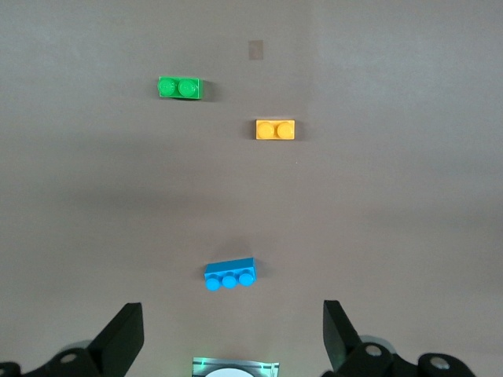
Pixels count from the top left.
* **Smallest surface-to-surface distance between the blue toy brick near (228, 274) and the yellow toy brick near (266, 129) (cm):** 23.7 centimeters
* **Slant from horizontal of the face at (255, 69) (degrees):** 0°
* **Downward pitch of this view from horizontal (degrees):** 74°
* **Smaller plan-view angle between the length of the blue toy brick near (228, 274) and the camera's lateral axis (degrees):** 9°
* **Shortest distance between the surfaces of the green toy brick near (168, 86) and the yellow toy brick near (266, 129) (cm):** 9.4 centimeters
